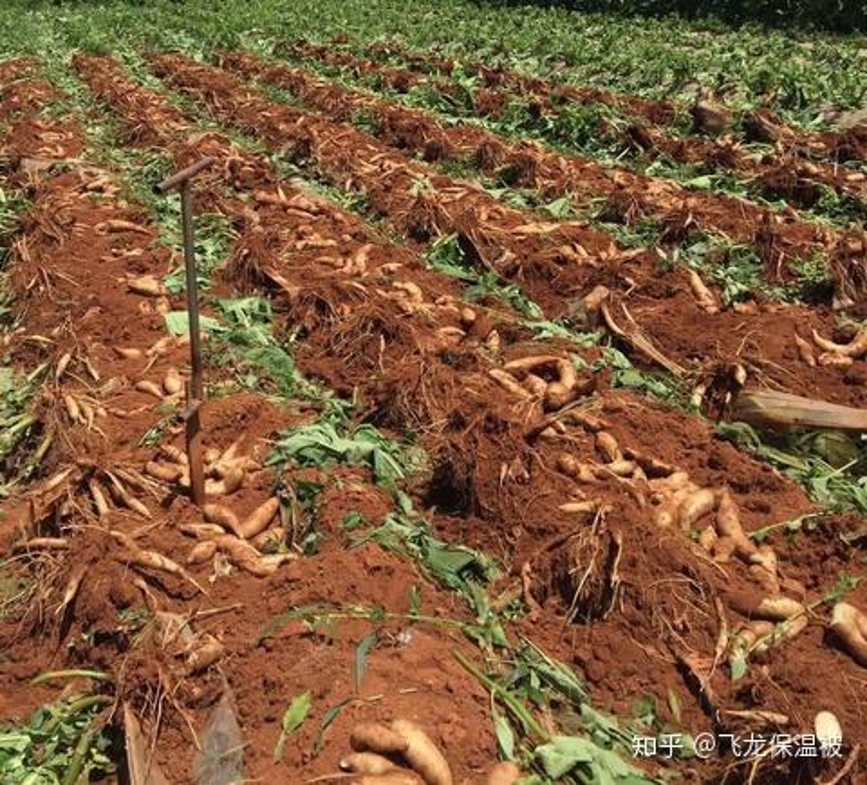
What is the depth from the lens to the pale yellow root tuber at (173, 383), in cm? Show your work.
Edge pixels: (171, 367), (171, 394)
True size across the view ≈ 14.7 cm
Apparent size = 394 − 367 = 27 px
Focal length ≈ 900 px
Distance = focal length × true size / apparent size = 900 × 14.7 / 27 = 490.0 cm
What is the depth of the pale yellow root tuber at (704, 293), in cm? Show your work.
Edge pixels: (688, 269), (715, 313)
True size across the view ≈ 34.3 cm
Apparent size = √((715 − 688)² + (313 − 269)²) = 52 px
Distance = focal length × true size / apparent size = 900 × 34.3 / 52 = 593.7 cm
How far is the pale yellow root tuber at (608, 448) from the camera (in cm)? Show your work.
Edge pixels: (599, 431), (617, 462)
True size across the view ≈ 17.3 cm
Apparent size = √((617 − 599)² + (462 − 431)²) = 36 px
Distance = focal length × true size / apparent size = 900 × 17.3 / 36 = 432.5 cm
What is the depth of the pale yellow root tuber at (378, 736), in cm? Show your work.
Edge pixels: (350, 738), (405, 738)
True size across the view ≈ 16.2 cm
Apparent size = 405 − 350 = 55 px
Distance = focal length × true size / apparent size = 900 × 16.2 / 55 = 265.1 cm
